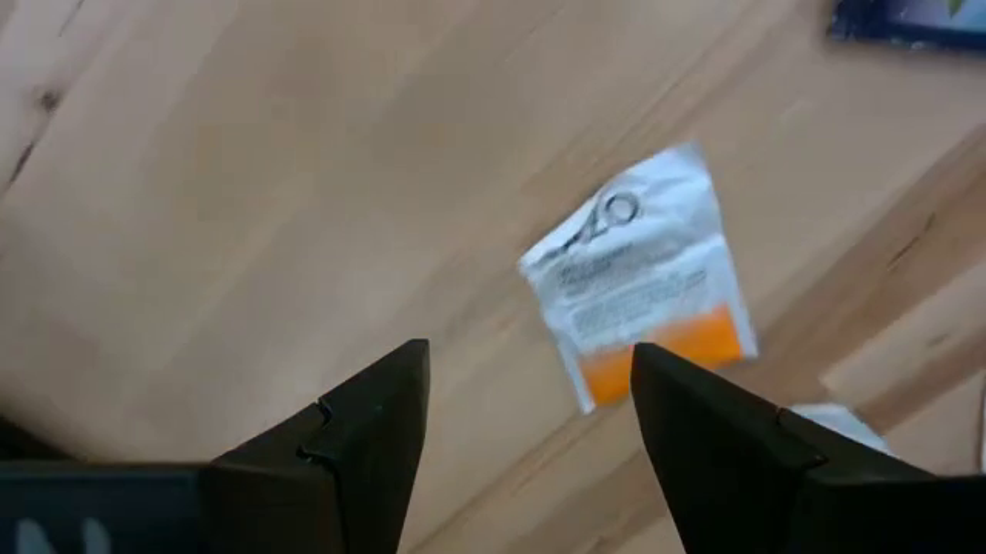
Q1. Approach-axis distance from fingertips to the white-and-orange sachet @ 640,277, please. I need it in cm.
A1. 5.6 cm

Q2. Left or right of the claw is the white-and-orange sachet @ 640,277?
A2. Right

